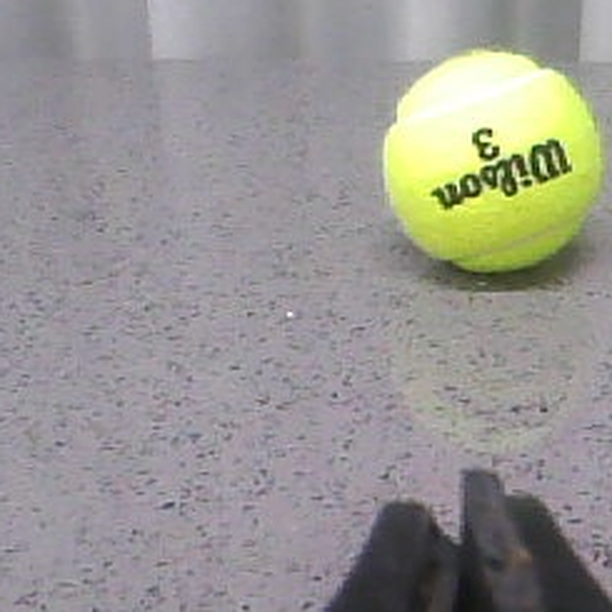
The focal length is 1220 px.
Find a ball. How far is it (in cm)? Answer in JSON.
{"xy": [493, 143], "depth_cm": 35.6}
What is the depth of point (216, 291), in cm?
38.2
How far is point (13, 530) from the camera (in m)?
0.267
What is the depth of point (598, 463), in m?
0.286
